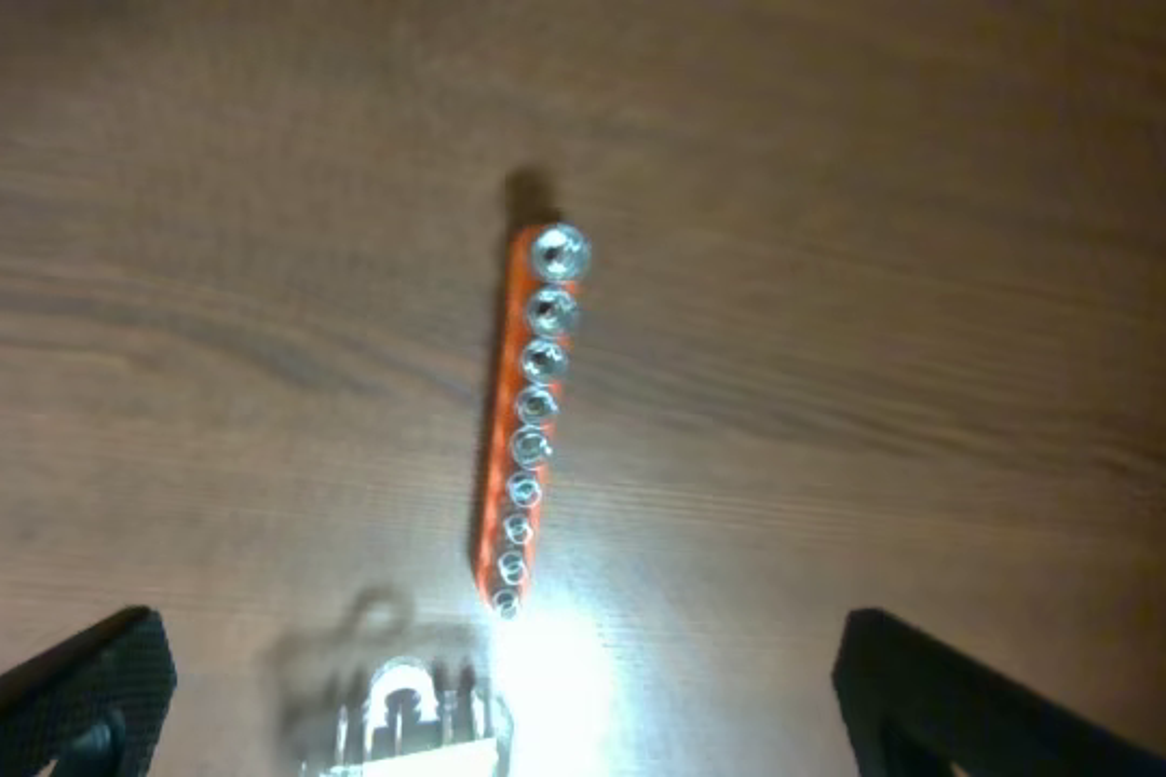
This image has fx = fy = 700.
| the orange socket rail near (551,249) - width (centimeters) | 2.0 |
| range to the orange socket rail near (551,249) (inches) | 8.1 |
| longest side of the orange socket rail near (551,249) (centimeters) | 12.0 |
